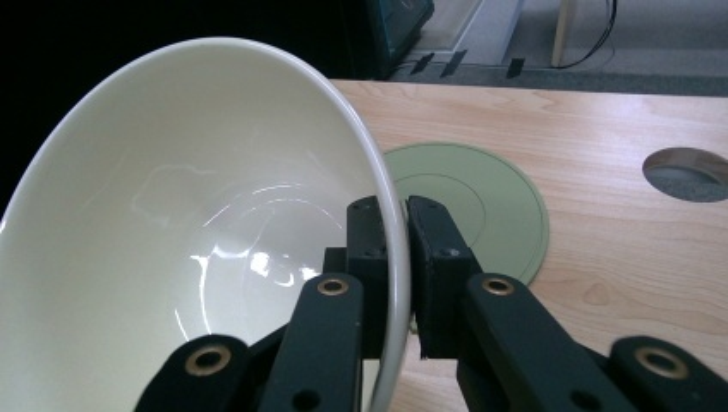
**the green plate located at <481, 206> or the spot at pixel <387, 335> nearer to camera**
The spot at pixel <387, 335> is in front.

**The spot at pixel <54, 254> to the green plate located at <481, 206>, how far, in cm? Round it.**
Just about 23 centimeters.

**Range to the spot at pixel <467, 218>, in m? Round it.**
I'd say 0.25 meters.

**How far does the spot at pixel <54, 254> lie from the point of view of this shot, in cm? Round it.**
Estimated at 15 centimeters.

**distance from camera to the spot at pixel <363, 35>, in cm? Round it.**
Estimated at 133 centimeters.

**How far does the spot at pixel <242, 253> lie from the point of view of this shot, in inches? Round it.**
Looks like 7 inches.

